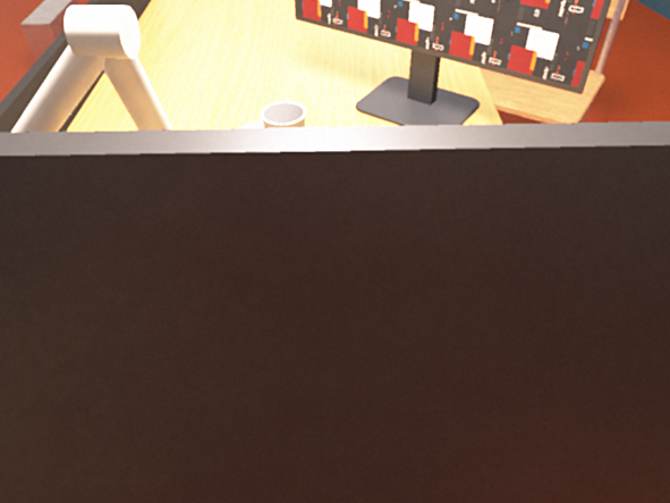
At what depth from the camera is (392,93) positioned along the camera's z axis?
117.6 cm

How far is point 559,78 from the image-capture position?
3.100ft

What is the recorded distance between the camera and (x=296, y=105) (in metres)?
0.957

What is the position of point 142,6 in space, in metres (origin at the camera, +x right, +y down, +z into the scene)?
(-0.537, -0.682, 1.548)

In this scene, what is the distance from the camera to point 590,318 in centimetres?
33.5

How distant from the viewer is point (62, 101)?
625mm

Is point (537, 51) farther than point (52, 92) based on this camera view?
Yes

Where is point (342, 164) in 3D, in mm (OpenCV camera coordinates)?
(4, -40, 257)

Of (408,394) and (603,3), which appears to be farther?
(603,3)

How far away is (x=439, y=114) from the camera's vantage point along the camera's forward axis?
1112 millimetres

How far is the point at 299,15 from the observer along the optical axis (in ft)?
3.877

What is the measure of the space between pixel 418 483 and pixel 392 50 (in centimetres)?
110.4

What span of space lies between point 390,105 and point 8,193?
37.56 inches

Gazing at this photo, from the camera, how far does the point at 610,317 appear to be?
0.334 metres

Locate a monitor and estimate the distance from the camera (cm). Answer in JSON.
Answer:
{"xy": [463, 28], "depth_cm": 99.1}

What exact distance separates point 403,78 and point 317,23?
0.218m

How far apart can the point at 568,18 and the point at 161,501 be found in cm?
87.9

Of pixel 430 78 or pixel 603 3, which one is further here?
pixel 430 78
